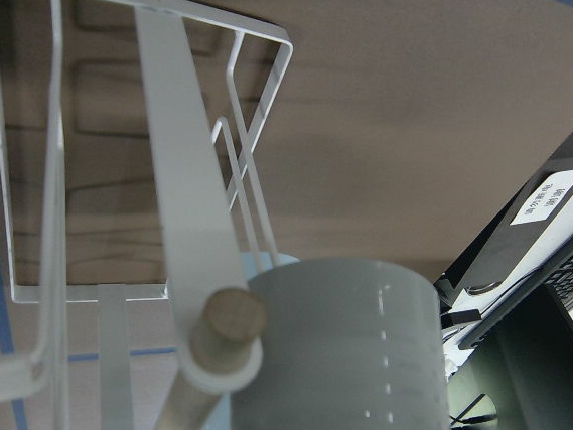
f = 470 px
**Question:** Tell me the distance from the viewpoint to the surface at (164, 283).
**Answer:** about 374 mm

**Question:** Estimate depth: the surface at (416, 287).
**Answer:** about 140 mm

**Question:** Depth-wise, which is further back, the surface at (450, 250) or the surface at (12, 370)?
**Answer:** the surface at (450, 250)

**Question:** Find the distance between the surface at (436, 196) and the camera.
**Answer:** about 379 mm

